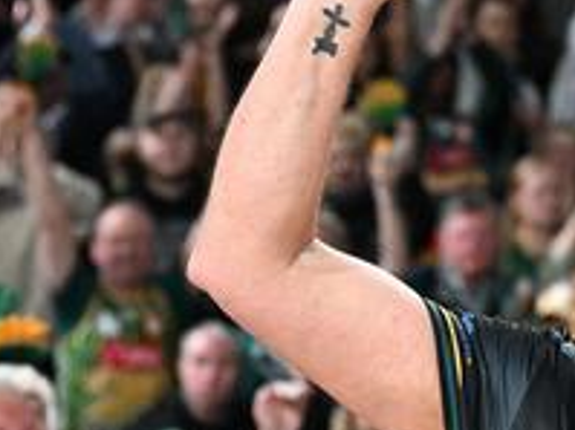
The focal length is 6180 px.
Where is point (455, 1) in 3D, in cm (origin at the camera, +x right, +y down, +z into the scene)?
(69, -88, 2534)

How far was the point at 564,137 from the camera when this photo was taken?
74.5 ft

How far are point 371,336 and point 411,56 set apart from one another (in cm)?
1858

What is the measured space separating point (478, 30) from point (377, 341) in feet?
60.7

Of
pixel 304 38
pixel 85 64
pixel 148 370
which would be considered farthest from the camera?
pixel 85 64

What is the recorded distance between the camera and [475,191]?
818 inches

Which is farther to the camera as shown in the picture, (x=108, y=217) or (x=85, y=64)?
(x=85, y=64)

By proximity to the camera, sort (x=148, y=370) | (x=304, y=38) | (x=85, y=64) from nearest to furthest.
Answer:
(x=304, y=38)
(x=148, y=370)
(x=85, y=64)

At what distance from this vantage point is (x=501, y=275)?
20.5m

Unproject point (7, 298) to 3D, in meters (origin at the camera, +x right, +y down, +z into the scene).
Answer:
(-0.84, 0.25, 18.59)

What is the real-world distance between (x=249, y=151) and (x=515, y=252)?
14.6m

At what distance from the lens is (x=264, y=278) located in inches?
262

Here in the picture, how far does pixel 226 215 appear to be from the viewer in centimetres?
663

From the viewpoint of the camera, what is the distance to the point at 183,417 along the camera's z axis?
17532 mm

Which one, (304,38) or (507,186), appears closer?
(304,38)

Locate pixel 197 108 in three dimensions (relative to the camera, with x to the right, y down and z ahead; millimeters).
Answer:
(-321, -383, 22196)

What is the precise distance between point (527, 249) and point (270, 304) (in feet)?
48.0

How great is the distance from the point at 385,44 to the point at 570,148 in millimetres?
2423

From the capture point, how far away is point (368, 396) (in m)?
6.84

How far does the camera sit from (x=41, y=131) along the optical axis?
67.5 feet

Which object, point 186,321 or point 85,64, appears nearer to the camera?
point 186,321

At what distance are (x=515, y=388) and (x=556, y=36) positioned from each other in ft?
66.6

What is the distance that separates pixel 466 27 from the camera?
2548cm
